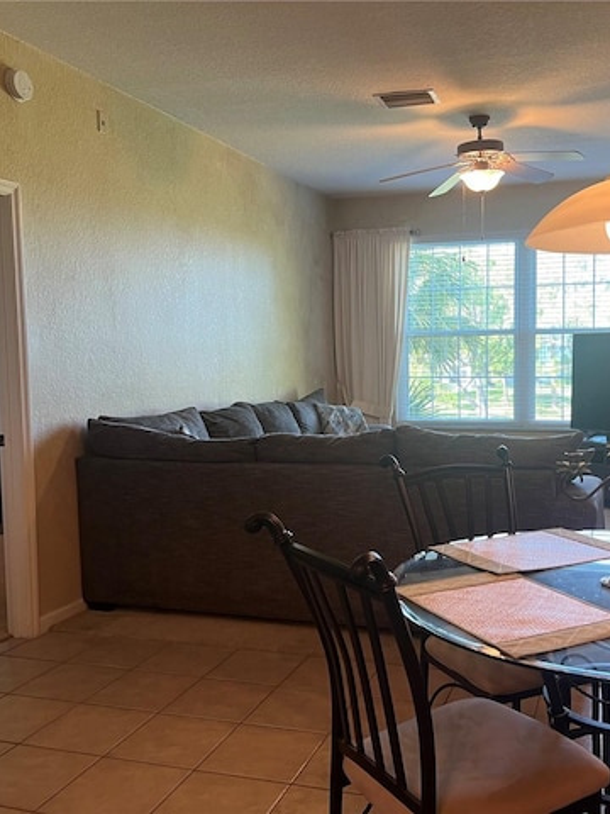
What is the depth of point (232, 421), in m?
4.773
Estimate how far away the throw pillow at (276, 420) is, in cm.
528.9
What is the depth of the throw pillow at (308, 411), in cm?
570.3
